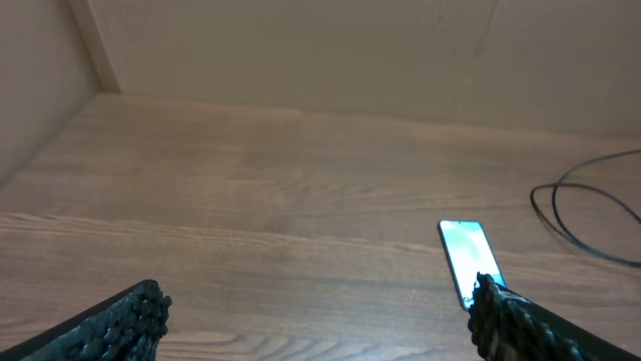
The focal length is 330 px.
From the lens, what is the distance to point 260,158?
2.179 feet

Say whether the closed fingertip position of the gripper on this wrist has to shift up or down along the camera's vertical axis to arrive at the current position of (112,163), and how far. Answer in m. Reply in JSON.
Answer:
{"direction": "up", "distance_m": 0.067}

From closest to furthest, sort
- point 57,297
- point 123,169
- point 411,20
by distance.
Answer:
point 57,297 < point 123,169 < point 411,20

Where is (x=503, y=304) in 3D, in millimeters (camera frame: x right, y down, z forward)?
(45, 31, 80)

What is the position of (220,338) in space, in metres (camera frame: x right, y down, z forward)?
(-0.129, 0.201, 0.415)

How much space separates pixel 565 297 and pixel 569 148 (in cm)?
42.9

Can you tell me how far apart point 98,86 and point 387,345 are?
0.866 m

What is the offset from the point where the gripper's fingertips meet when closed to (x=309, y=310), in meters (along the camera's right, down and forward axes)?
(-0.015, 0.145, 0.354)

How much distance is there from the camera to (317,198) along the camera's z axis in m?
0.598

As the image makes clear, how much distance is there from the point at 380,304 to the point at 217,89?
603 millimetres

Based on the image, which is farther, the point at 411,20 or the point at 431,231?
the point at 411,20

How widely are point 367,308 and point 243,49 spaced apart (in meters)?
0.578

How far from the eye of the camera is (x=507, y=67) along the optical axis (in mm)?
711

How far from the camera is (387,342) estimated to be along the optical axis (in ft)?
1.397

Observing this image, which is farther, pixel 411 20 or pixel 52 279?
pixel 411 20

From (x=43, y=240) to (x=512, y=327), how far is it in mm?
635

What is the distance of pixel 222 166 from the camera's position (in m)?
0.639

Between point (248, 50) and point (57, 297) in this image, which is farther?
point (248, 50)

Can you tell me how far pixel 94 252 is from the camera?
1.602ft

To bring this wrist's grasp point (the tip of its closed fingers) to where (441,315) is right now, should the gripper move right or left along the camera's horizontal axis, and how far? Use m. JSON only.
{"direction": "right", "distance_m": 0.170}

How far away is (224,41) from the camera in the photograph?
0.698 metres

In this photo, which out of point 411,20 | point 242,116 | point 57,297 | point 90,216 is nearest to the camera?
point 57,297

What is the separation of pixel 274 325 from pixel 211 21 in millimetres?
597

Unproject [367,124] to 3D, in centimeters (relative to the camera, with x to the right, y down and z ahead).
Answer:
(10.9, -13.4, 77.6)

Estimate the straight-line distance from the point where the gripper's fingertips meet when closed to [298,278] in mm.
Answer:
403

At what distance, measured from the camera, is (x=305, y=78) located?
0.748m

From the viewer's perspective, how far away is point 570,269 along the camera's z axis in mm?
525
